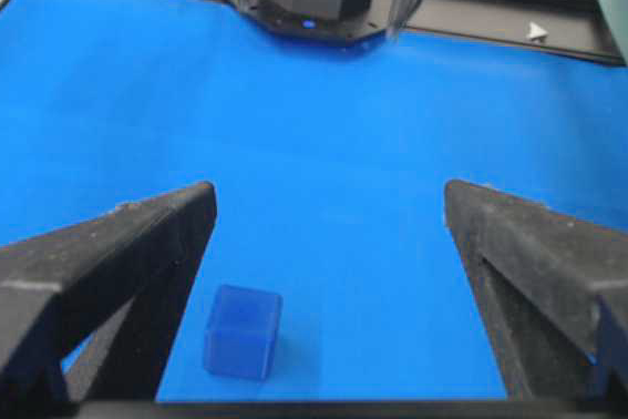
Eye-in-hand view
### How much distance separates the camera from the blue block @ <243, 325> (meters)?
Approximately 0.400 m.

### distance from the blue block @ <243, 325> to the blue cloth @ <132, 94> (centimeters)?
Approximately 29.0 cm.

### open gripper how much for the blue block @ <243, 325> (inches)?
Approximately 1.5 in.

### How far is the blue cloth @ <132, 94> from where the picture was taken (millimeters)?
Approximately 616 mm.

